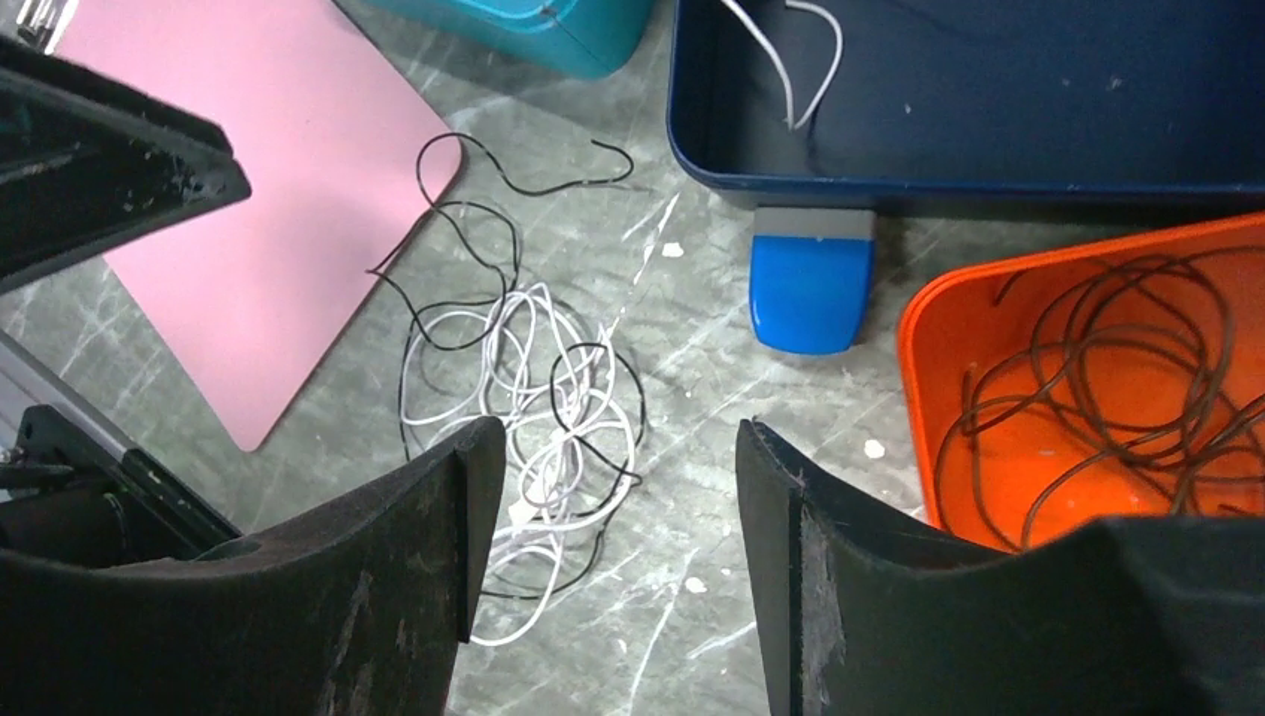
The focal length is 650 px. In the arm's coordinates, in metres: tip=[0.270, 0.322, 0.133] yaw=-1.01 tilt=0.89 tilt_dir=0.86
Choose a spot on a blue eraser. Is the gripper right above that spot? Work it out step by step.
Blue eraser: at (815, 242)
Where the gripper would land: (736, 392)
Gap right in the image ≈ 0.033 m
Gap up in the image ≈ 0.056 m
Image right, in the arm's axes = (cos(yaw), sin(yaw)) = (cos(-1.01), sin(-1.01)) = (0.532, -0.847)
Image up, in the arm's axes = (-sin(yaw), cos(yaw)) = (0.847, 0.532)
Move = gap right × image right + gap up × image up = 0.033 × (0.532, -0.847) + 0.056 × (0.847, 0.532) = (0.065, 0.002) m
Goal = tip + move = (0.270, 0.322) + (0.065, 0.002) = (0.335, 0.324) m
Distance to move = √(0.065² + 0.002²) = 0.065 m
Lined up (within 0.02 m)? 0.065 ≥ 0.02, so no
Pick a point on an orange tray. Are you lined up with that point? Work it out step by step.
Orange tray: at (964, 328)
Where the gripper would land: (736, 392)
Gap right in the image ≈ 0.083 m
Gap up in the image ≈ 0.026 m
Image right, in the arm's axes = (cos(yaw), sin(yaw)) = (cos(-1.01), sin(-1.01)) = (0.532, -0.847)
Image up, in the arm's axes = (-sin(yaw), cos(yaw)) = (0.847, 0.532)
Move = gap right × image right + gap up × image up = 0.083 × (0.532, -0.847) + 0.026 × (0.847, 0.532) = (0.066, -0.056) m
Goal = tip + move = (0.270, 0.322) + (0.066, -0.056) = (0.336, 0.266) m
Distance to move = √(0.066² + (-0.056)²) = 0.087 m
Lined up (within 0.02 m)? 0.087 ≥ 0.02, so no
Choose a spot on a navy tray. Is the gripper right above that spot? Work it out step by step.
Navy tray: at (1043, 100)
Where the gripper would land: (736, 392)
Gap right in the image ≈ 0.108 m
Gap up in the image ≈ 0.104 m
Image right, in the arm's axes = (cos(yaw), sin(yaw)) = (cos(-1.01), sin(-1.01)) = (0.532, -0.847)
Image up, in the arm's axes = (-sin(yaw), cos(yaw)) = (0.847, 0.532)
Move = gap right × image right + gap up × image up = 0.108 × (0.532, -0.847) + 0.104 × (0.847, 0.532) = (0.146, -0.036) m
Goal = tip + move = (0.270, 0.322) + (0.146, -0.036) = (0.416, 0.286) m
Distance to move = √(0.146² + (-0.036)²) = 0.150 m
Lined up (within 0.02 m)? 0.150 ≥ 0.02, so no
